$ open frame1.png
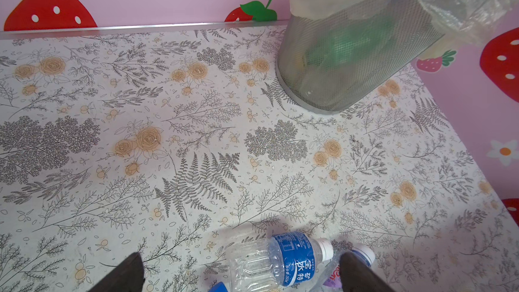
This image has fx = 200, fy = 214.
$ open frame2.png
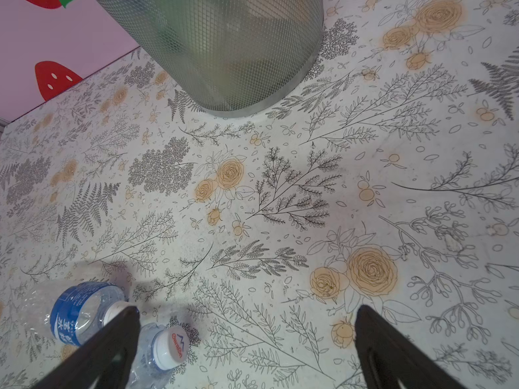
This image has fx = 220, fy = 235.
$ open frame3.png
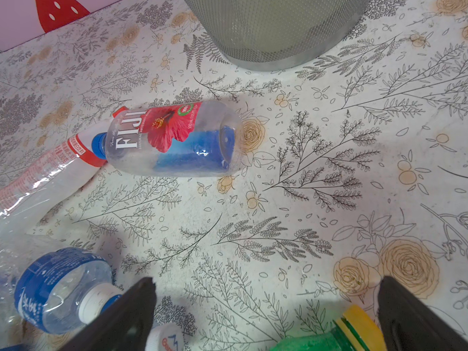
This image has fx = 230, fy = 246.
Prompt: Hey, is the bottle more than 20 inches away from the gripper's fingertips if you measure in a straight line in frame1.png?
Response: no

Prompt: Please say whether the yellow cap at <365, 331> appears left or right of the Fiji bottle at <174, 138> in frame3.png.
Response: right

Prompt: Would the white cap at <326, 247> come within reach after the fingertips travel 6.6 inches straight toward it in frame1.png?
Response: no

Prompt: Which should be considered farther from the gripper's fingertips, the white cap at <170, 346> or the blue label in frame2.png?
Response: blue label

